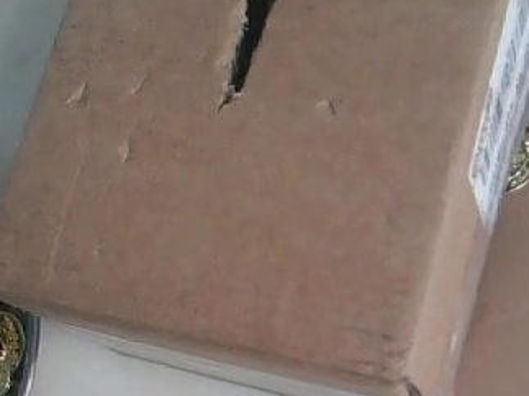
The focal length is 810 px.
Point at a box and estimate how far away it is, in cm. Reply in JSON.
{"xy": [253, 193], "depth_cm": 22.4}
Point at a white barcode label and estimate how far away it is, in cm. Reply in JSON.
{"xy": [521, 30], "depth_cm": 24.1}
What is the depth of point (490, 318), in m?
0.301
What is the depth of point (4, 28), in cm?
41.6
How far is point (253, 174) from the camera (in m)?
0.225
